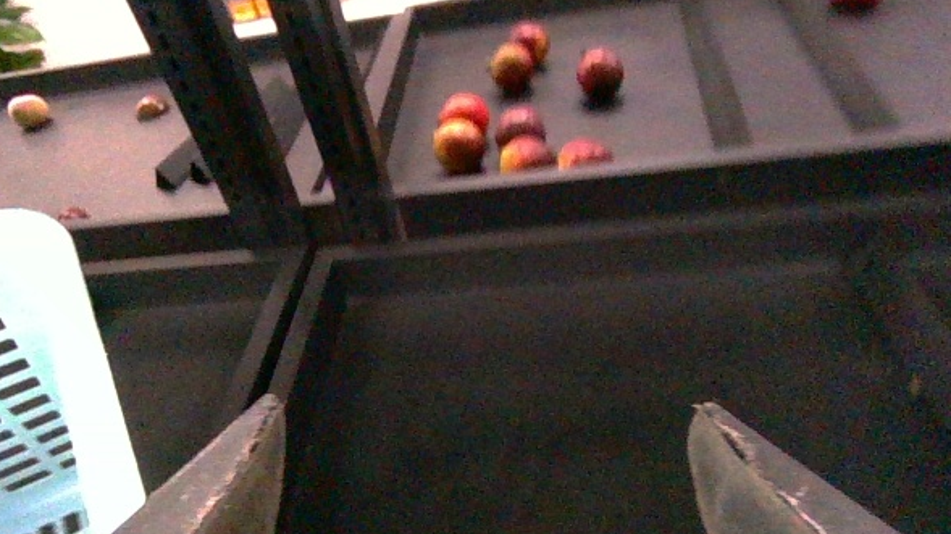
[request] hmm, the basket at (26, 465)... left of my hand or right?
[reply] left
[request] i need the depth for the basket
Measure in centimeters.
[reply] 37.8 centimetres
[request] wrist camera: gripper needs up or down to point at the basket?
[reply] down
